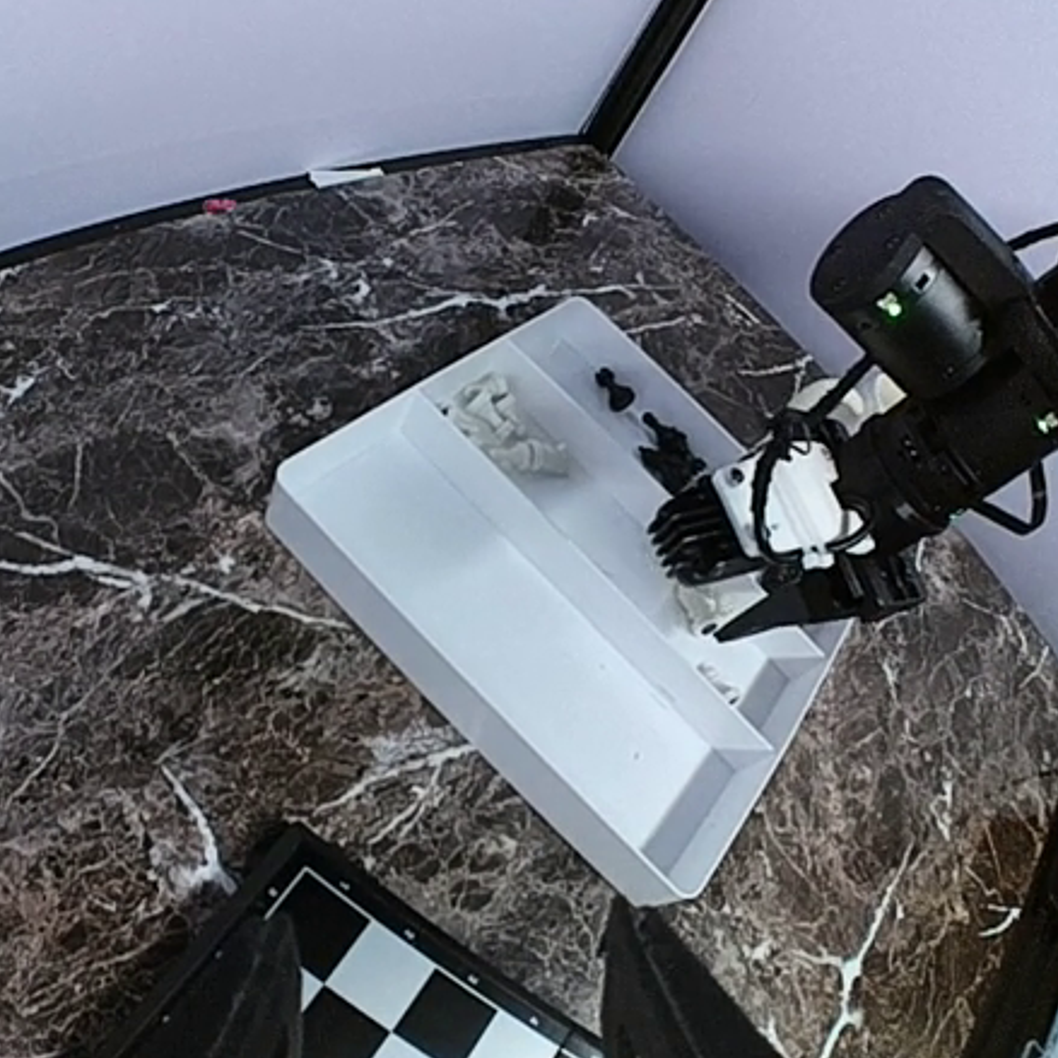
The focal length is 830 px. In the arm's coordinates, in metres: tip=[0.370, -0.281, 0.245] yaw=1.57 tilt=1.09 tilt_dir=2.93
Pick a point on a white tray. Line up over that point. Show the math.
White tray: at (514, 594)
Spot straight below the gripper: (226, 1001)
Gap right in the image ≈ 0.125 m
Gap up in the image ≈ 0.200 m
Image right, in the arm's axes = (cos(yaw), sin(yaw)) = (cos(1.57), sin(1.57)) = (0.001, 1.000)
Image up, in the arm's axes = (-sin(yaw), cos(yaw)) = (-1.000, 0.001)
Move = gap right × image right + gap up × image up = 0.125 × (0.001, 1.000) + 0.200 × (-1.000, 0.001) = (-0.200, 0.125) m
New position = tip + move = (0.370, -0.281) + (-0.200, 0.125) = (0.170, -0.156) m
Length of the move = √((-0.200)² + 0.125²) = 0.236 m
Lined up already (within 0.02 m)? 0.236 ≥ 0.02, so no
